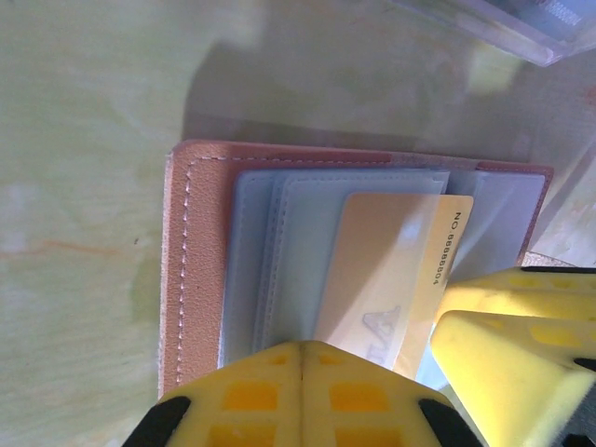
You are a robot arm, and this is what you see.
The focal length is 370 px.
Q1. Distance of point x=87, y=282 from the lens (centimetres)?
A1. 6.9

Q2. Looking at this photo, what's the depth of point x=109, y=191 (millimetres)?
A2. 66

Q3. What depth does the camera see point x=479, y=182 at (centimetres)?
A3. 11.9

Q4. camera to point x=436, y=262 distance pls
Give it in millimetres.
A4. 117

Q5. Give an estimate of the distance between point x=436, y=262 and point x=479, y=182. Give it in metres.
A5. 0.030

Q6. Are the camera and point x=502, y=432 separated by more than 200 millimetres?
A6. no

